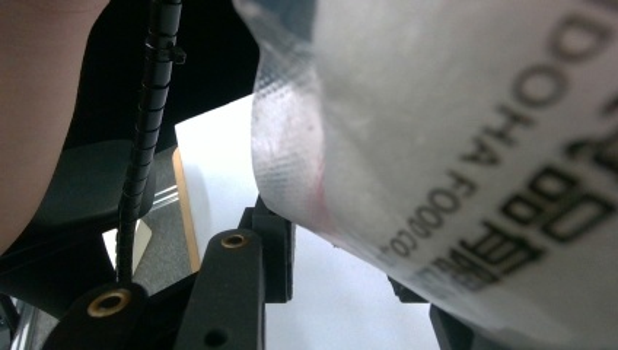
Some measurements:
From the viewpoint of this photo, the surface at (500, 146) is 39 millimetres away.
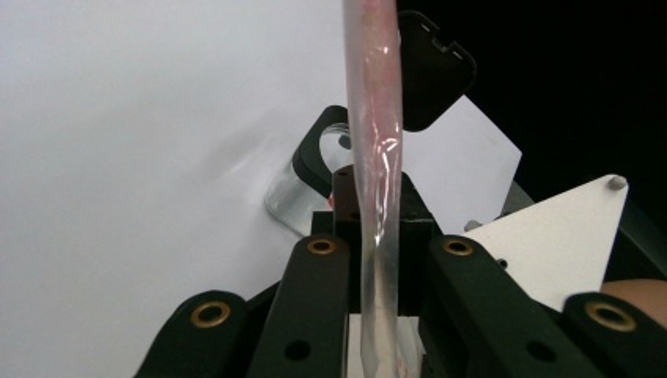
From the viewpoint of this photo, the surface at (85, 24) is 286 millimetres away.
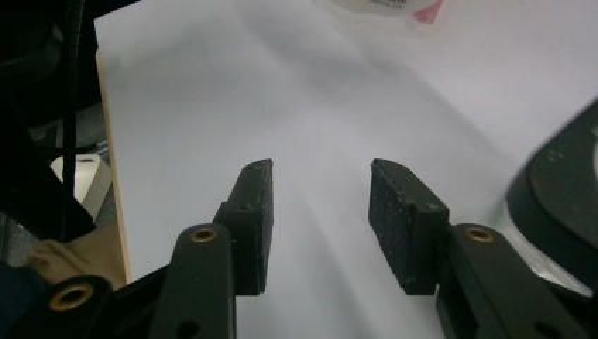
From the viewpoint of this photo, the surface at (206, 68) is 268 millimetres away.
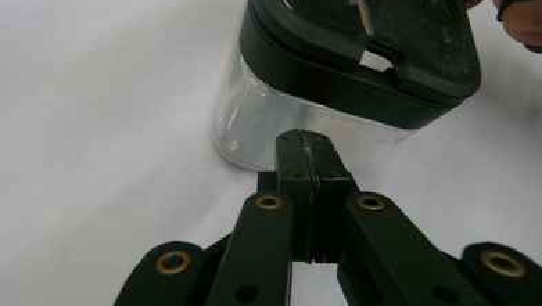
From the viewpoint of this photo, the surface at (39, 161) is 124 millimetres away.
